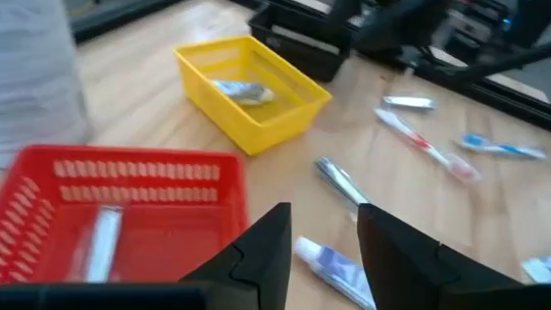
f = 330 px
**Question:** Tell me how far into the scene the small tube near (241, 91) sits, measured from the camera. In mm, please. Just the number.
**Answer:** 373

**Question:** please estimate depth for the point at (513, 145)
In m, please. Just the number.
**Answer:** 0.49

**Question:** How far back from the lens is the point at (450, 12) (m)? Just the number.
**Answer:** 0.26

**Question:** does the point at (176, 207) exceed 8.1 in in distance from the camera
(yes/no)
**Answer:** Yes.

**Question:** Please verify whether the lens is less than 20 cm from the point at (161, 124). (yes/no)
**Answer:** No.

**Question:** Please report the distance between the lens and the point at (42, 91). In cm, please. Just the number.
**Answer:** 26

